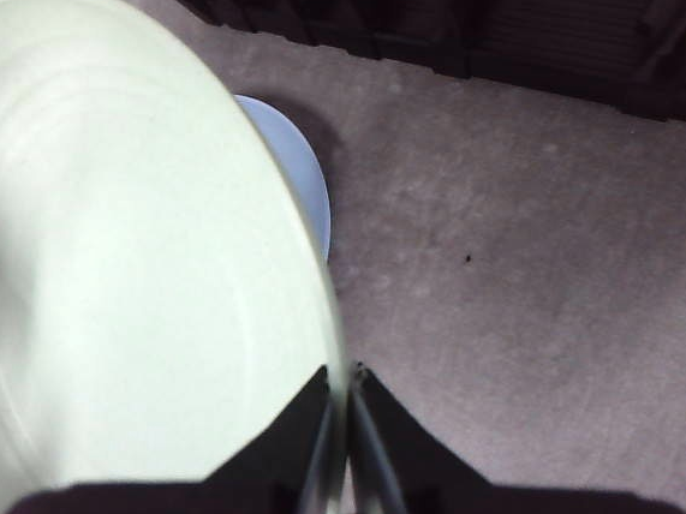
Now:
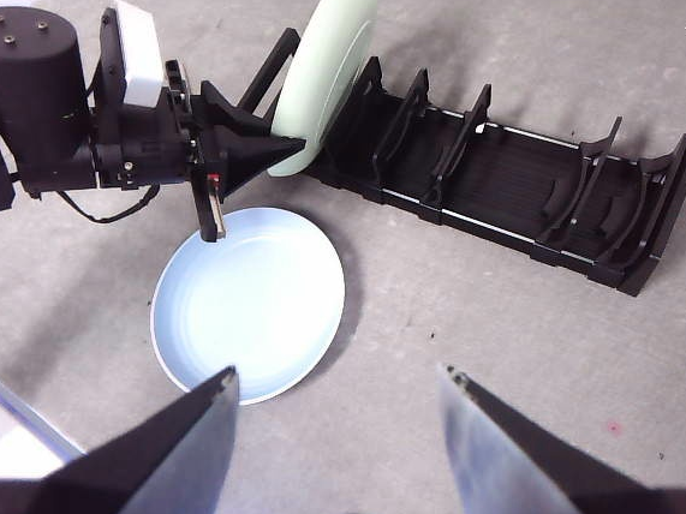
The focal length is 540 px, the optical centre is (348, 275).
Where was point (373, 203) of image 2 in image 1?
[364, 60]
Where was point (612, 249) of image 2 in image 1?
out of view
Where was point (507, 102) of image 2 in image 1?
out of view
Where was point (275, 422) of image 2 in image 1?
hidden
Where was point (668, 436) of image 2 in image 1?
out of view
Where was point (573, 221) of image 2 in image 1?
out of view
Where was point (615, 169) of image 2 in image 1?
out of view
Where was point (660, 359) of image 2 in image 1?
out of view
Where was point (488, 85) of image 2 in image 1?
out of view
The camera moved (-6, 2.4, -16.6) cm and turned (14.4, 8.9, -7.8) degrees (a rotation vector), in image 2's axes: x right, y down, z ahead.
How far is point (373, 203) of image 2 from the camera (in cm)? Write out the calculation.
In image 1: (364, 60)
Lens distortion: small
Corrected for the turn = (364, 60) rotated by (-14.4, -8.9, 7.8) degrees = (300, 203)
Parallax in x = 300 - 373 = -73 px
Pixels from centre = 300 - 348 = -48 px
Depth = (focal length * move right - pixels from centre * move ahead) / parallax = (540 * (-6) - (-48) * (-16.6)) / (-73) = (-3240 - 796.8) / (-73) = -4036.8 / (-73) = 55.3 cm
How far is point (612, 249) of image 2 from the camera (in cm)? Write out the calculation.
In image 1: out of view, so can't triangulate
Depth ~ 44.7 cm
